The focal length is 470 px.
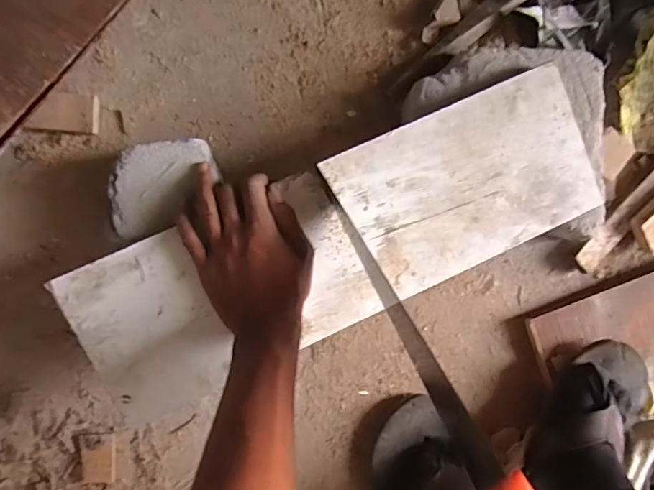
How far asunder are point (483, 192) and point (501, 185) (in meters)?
0.018

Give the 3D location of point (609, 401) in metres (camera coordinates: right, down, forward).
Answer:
(0.301, 0.167, 0.497)

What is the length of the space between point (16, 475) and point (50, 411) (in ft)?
0.240

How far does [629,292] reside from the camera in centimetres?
54.1

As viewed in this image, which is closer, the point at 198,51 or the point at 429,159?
the point at 429,159

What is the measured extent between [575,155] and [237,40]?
356mm

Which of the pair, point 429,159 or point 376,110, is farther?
point 376,110

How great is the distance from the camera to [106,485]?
0.497m

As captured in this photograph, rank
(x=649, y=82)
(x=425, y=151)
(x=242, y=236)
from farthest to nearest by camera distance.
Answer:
1. (x=649, y=82)
2. (x=425, y=151)
3. (x=242, y=236)

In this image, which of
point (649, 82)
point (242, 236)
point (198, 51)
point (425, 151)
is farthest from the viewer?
point (649, 82)

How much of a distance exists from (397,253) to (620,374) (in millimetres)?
306

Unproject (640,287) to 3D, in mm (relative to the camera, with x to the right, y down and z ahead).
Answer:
(366, 50, 544)

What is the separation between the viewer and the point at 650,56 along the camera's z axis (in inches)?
20.82

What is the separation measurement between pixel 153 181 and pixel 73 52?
0.446 ft

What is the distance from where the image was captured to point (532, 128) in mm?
444

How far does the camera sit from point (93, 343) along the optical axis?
409 mm

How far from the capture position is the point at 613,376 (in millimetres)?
520

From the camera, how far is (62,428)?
0.489 meters

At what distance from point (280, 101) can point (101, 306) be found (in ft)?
0.867

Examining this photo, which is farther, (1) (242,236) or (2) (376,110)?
(2) (376,110)

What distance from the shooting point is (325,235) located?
1.402 ft

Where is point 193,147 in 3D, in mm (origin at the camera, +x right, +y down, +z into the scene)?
(-119, -87, 421)

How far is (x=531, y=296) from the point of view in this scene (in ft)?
1.802
